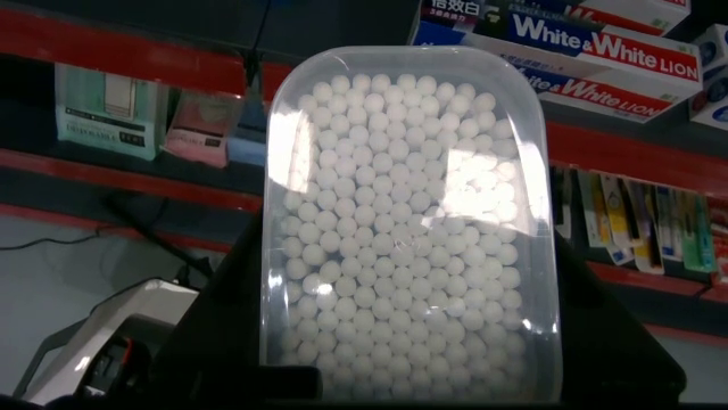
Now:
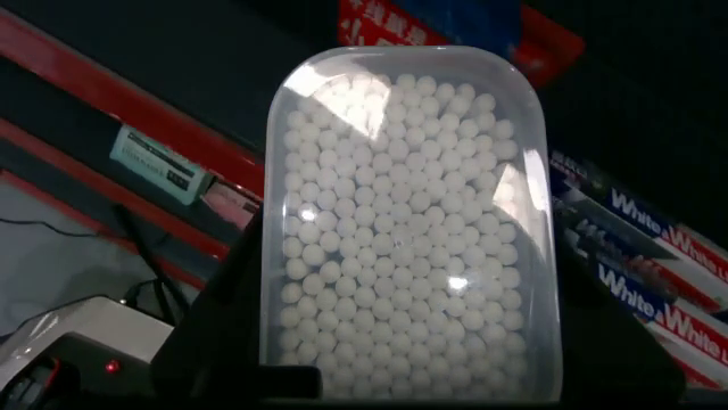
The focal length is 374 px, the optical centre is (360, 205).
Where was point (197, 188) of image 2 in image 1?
[153, 139]
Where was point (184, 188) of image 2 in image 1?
[141, 144]
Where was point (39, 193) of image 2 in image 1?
[27, 211]
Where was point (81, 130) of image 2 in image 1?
[20, 123]
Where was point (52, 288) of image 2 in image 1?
[81, 292]
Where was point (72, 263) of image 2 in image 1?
[88, 265]
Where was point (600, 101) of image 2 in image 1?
out of view
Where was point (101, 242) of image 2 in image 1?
[106, 238]
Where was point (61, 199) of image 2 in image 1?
[50, 210]
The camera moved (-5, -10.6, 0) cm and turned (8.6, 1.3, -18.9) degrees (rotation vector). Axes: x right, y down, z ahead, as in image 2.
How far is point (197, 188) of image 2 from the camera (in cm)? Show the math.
Match in image 1: (153, 139)
Lens distortion: small
Corrected for the turn = (153, 139) rotated by (-8.6, -1.3, 18.9) degrees = (171, 131)
Disparity in y = 131 − 188 = -57 px
Pixels from centre = 131 − 205 = -74 px
Depth = (focal length × move down − pixels from centre × move ahead) / disparity = (374 × (-10.6) − (-74) × 0) / (-57) = (-3964.4 − 0) / (-57) = -3964.4 / (-57) = 69.6 cm
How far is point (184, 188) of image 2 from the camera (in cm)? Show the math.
Match in image 1: (141, 144)
Lens distortion: small
Corrected for the turn = (141, 144) rotated by (-8.6, -1.3, 18.9) degrees = (158, 132)
Disparity in y = 132 − 188 = -56 px
Pixels from centre = 132 − 205 = -73 px
Depth = (focal length × move down − pixels from centre × move ahead) / disparity = (374 × (-10.6) − (-73) × 0) / (-56) = (-3964.4 − 0) / (-56) = -3964.4 / (-56) = 70.8 cm
